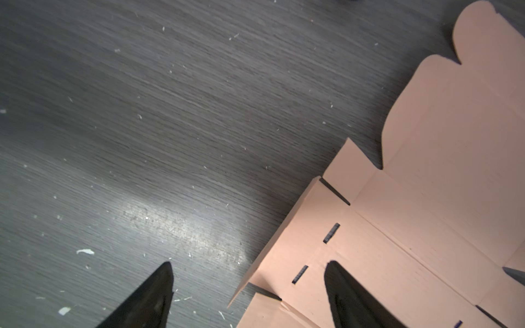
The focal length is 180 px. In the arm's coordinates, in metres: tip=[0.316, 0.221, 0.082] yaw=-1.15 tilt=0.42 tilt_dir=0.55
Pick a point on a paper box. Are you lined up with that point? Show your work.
Paper box: pixel (425, 198)
Spot straight below the gripper: (253, 222)
Offset right in the picture ≈ 0.151 m
Offset up in the picture ≈ 0.020 m
Picture right, in the arm's axes = (cos(yaw), sin(yaw)) = (cos(-1.15), sin(-1.15)) = (0.408, -0.913)
Picture up, in the arm's axes = (-sin(yaw), cos(yaw)) = (0.913, 0.408)
Move = offset right * picture right + offset up * picture up = 0.151 * (0.408, -0.913) + 0.020 * (0.913, 0.408) = (0.080, -0.130) m
New position = tip + move = (0.316, 0.221) + (0.080, -0.130) = (0.396, 0.091) m
Distance to move = sqrt(0.080^2 + (-0.130)^2) = 0.153 m
Lined up (within 0.02 m)? 0.153 >= 0.02, so no
